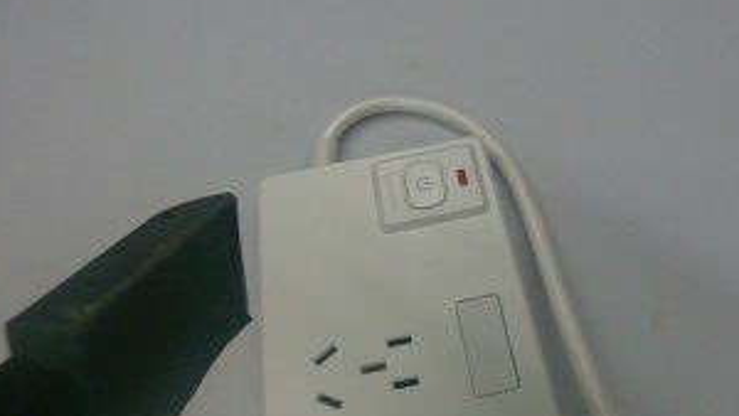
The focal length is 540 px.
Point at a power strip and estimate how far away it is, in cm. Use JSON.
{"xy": [407, 380], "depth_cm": 16.0}
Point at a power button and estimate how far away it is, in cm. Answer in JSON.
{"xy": [424, 190], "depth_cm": 18.9}
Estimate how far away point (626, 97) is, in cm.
23.8
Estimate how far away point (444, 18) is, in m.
0.267
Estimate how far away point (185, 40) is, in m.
0.269
